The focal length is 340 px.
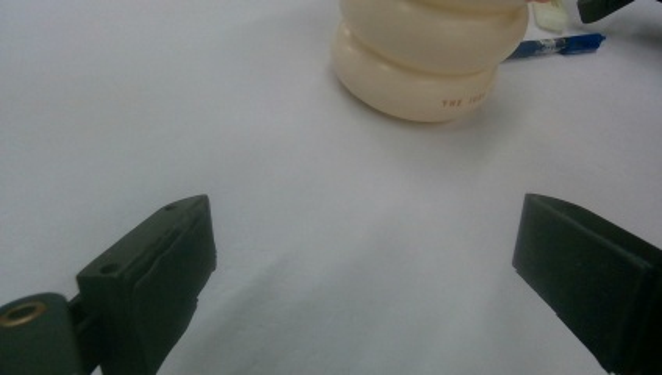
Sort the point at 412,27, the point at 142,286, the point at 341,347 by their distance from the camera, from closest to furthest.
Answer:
the point at 142,286
the point at 341,347
the point at 412,27

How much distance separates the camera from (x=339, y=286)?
0.437 ft

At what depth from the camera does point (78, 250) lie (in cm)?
12.7

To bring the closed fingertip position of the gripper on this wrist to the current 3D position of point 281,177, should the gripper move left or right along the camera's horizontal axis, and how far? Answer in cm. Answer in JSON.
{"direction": "left", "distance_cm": 3.3}

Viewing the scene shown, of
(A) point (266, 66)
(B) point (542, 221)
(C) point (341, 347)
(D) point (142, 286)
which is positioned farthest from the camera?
(A) point (266, 66)

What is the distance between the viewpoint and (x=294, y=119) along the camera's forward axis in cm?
18.9

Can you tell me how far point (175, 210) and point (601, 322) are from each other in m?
0.096

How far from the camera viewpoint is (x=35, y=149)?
15.2cm

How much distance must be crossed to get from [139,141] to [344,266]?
0.377 ft

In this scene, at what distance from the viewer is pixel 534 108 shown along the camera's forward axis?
0.757 feet

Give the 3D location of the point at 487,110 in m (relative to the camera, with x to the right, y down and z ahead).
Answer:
(0.102, -0.051, 0.221)

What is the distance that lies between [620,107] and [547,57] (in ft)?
0.224

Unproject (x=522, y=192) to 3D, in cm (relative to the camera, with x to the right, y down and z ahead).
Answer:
(10.1, 0.3, 17.9)

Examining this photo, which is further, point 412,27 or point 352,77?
point 352,77

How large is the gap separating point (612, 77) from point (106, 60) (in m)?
0.371

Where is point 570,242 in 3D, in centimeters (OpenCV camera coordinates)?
(5.3, 1.2, 7.5)

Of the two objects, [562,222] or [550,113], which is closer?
[562,222]

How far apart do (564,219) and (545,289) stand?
1.9 centimetres

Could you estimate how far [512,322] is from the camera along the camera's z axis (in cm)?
13.4

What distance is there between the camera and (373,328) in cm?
12.5

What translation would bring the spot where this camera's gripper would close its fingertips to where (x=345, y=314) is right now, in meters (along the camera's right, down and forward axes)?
(-0.004, 0.040, 0.013)

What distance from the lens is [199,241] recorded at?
0.083 meters

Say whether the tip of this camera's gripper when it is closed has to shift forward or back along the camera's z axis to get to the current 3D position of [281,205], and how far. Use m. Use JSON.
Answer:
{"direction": "forward", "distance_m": 0.039}

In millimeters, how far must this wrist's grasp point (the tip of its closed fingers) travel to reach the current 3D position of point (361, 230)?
39

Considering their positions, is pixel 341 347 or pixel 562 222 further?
pixel 341 347

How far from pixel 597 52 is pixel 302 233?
0.328 meters

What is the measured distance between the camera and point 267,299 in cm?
12.6
